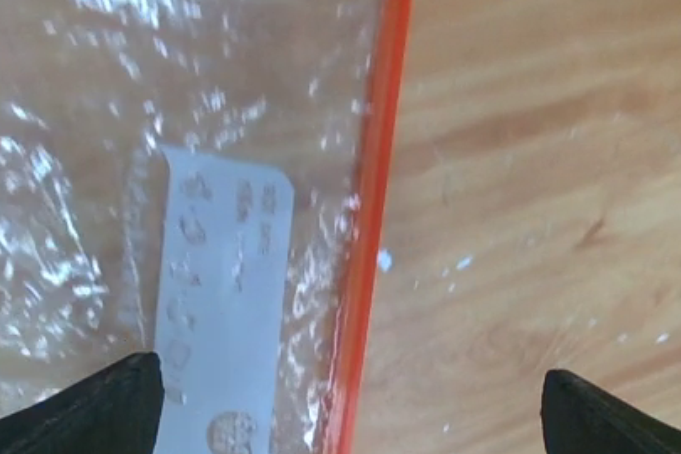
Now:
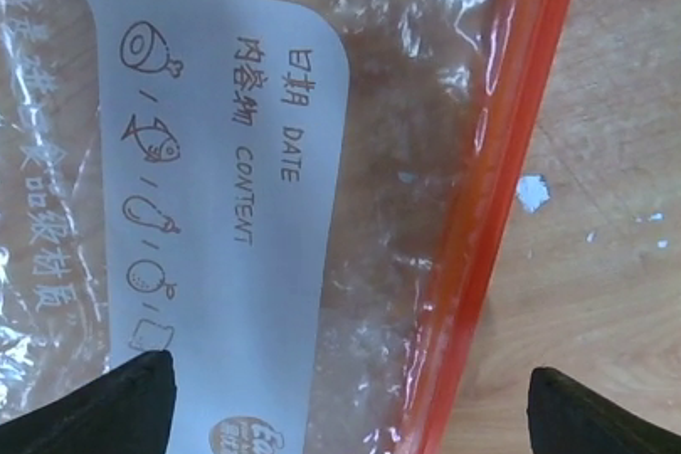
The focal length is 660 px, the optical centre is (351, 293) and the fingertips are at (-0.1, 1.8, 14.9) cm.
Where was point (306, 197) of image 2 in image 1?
[272, 263]
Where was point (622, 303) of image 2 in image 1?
[439, 323]
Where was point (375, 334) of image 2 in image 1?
[312, 347]
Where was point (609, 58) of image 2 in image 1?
[406, 196]
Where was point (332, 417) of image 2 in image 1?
[288, 409]
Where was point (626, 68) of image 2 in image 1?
[415, 200]
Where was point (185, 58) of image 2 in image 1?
[214, 190]
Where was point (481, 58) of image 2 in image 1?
[352, 192]
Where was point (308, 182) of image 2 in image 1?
[273, 255]
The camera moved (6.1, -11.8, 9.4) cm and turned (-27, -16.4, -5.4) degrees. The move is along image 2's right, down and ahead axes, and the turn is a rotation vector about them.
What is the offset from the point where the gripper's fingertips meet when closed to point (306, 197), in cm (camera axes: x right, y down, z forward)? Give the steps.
Match in image 1: (272, 263)
Lens distortion: small
Without the rotation = (272, 263) rotated by (27, 16.4, 5.4) degrees = (489, -85)
Shift in y = -85 − 197 = -282 px
Pixels from centre = -85 − 293 = -378 px
Depth = (focal length × move down − pixels from centre × move ahead) / shift = (660 × (-11.8) − (-378) × 9.4) / (-282) = (-7788 − (-3553.2)) / (-282) = -4234.8 / (-282) = 15.0 cm
Right of the camera = (x − centre x) × depth / focal length = (306 − 351) × 15.0 / 660 = -1.0 cm
Down from the camera = (y − centre y) × depth / focal length = (197 − 293) × 15.0 / 660 = -2.2 cm
From the fingertips = (right, down, depth) − fingertips = (-1.0, -2.2, 15.0) − (-0.1, 1.8, 14.9) = (-0.9, -4.0, 0.1) cm
If I closed now, would that point be between the fingertips? no
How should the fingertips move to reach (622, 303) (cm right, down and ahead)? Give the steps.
Match in image 1: (439, 323)
Lens distortion: small
Without the rotation = (439, 323) rotated by (27, 16.4, 5.4) degrees = (681, 0)
Shift in y = 0 − 303 = -303 px
Pixels from centre = 0 − 293 = -293 px
Depth = (focal length × move down − pixels from centre × move ahead) / shift = (660 × (-11.8) − (-293) × 9.4) / (-303) = (-7788 − (-2754.2)) / (-303) = -5033.8 / (-303) = 16.6 cm
Right of the camera = (x − centre x) × depth / focal length = (622 − 351) × 16.6 / 660 = 6.8 cm
Down from the camera = (y − centre y) × depth / focal length = (303 − 293) × 16.6 / 660 = 0.3 cm
From the fingertips = (right, down, depth) − fingertips = (6.8, 0.3, 16.6) − (-0.1, 1.8, 14.9) = (6.9, -1.5, 1.7) cm
If I closed now, would that point be between the fingertips? no
